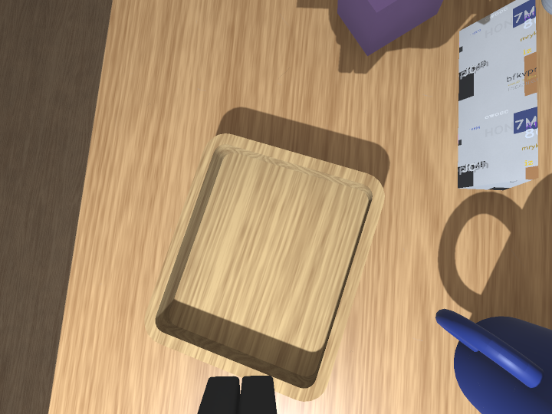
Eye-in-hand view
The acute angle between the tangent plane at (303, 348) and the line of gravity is 90 degrees.
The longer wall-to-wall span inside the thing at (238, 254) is 0.13 meters.
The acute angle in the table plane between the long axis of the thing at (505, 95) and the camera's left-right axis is 86 degrees.
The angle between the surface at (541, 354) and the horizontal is 90 degrees.
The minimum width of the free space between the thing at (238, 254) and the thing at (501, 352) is 0.05 meters.
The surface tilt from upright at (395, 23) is 0 degrees.
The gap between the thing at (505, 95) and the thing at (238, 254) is 0.06 meters.
